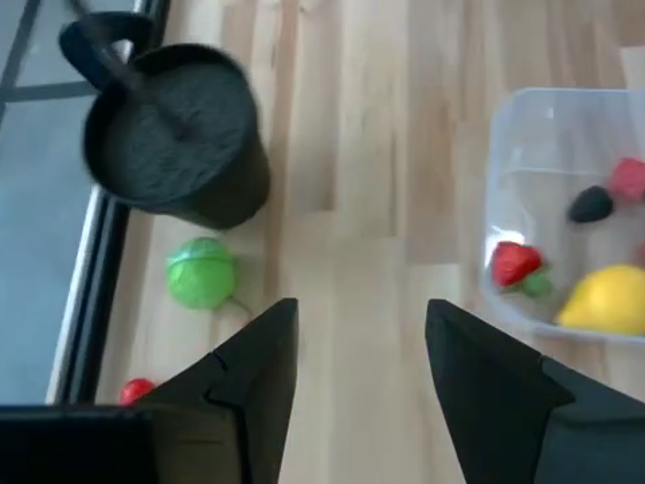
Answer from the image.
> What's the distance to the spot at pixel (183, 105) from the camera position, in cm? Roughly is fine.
30
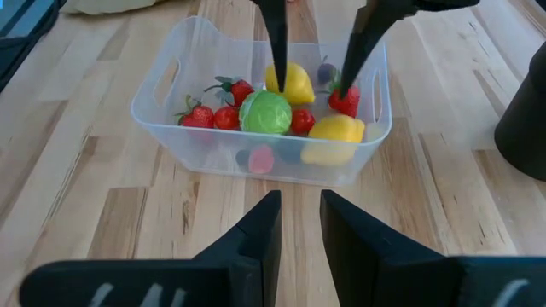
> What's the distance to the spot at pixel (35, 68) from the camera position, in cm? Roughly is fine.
37
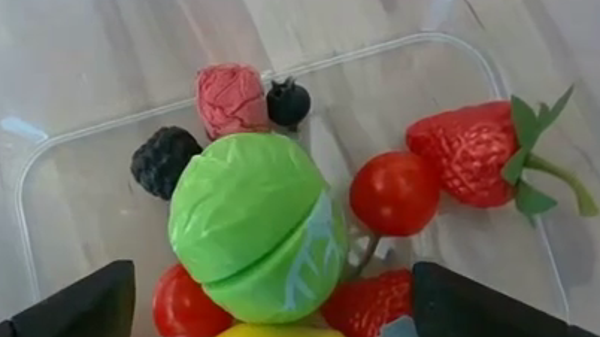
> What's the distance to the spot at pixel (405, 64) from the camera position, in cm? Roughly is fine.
17
